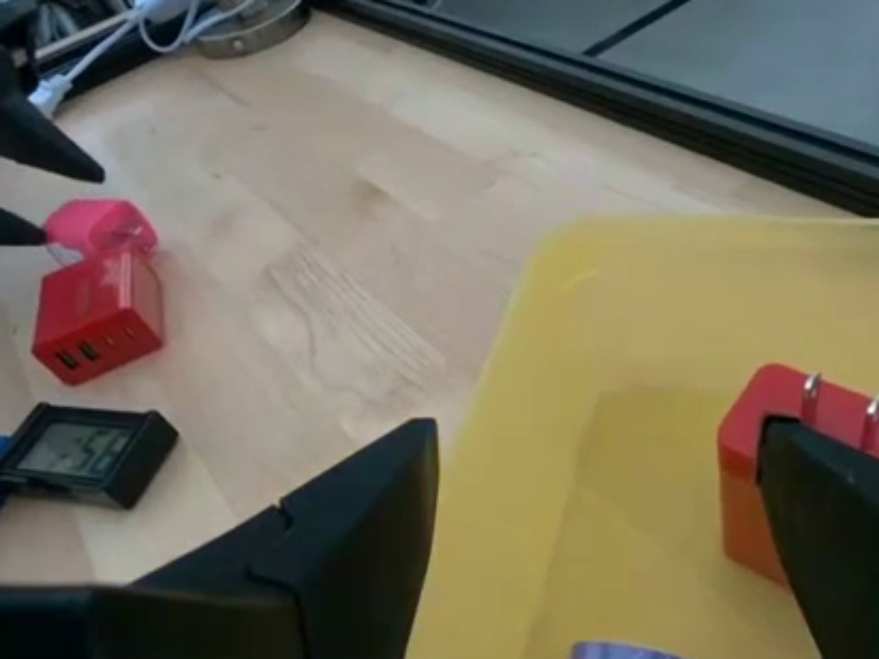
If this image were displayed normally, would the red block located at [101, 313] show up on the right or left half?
left
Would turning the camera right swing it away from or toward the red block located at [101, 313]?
away from
